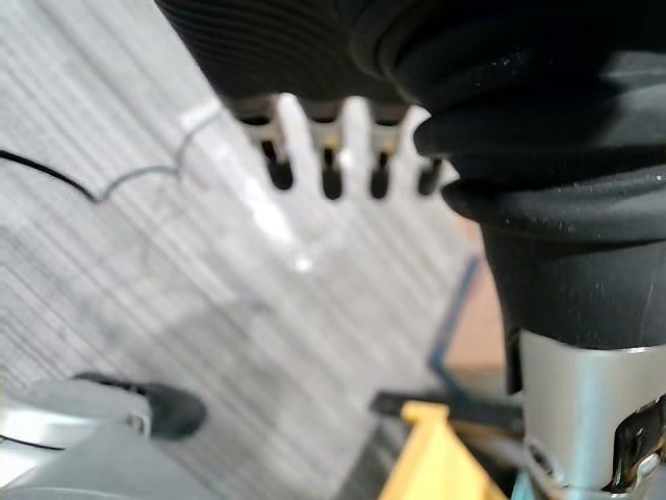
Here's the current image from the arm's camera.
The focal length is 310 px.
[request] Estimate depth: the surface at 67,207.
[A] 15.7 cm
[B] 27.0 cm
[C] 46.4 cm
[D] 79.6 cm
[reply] [C]
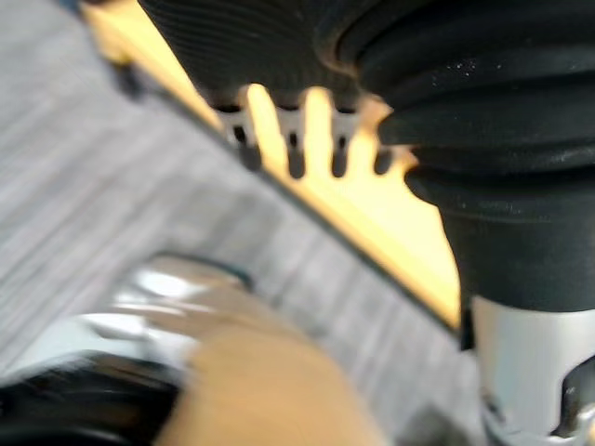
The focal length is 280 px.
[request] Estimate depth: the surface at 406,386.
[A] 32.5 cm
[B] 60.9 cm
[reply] [B]
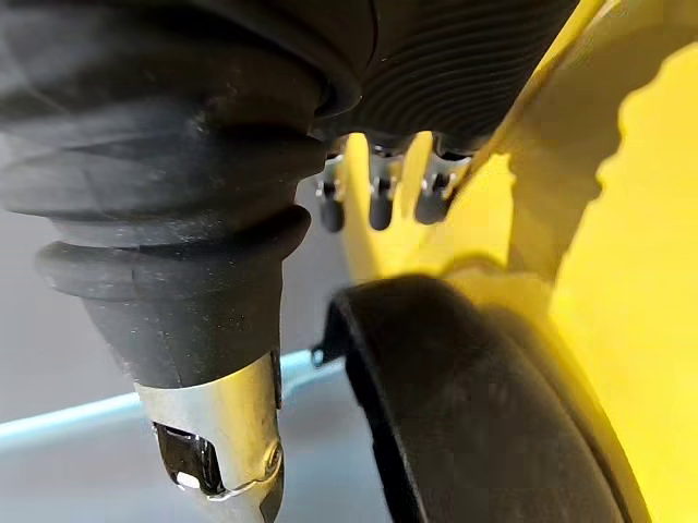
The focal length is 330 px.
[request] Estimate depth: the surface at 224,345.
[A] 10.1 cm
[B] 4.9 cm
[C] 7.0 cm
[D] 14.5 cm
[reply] [C]
